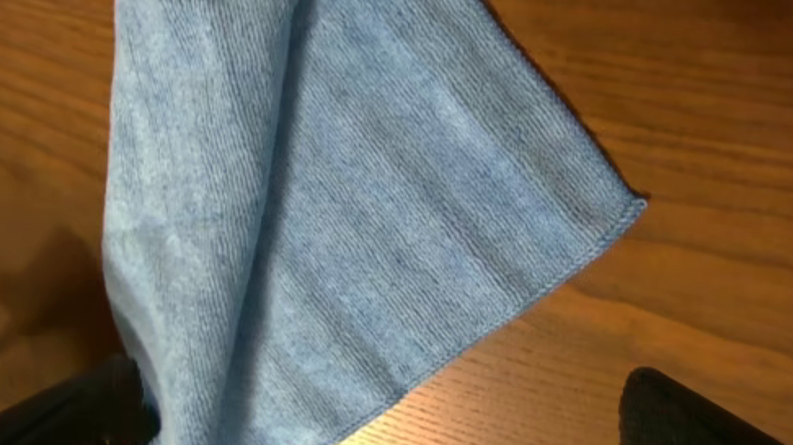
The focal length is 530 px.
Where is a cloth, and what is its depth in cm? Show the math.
Pixel: (367, 189)
Opposite edges: (106, 211), (638, 211)
Span in the image = 638 − 106 = 532 px
Physical span ≈ 23.8 cm
Distance = focal length × physical span ÷ span in the image = 530 × 23.8 ÷ 532 = 23.7 cm
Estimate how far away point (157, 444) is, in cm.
26.6
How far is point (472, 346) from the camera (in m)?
0.225
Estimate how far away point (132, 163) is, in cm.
24.8
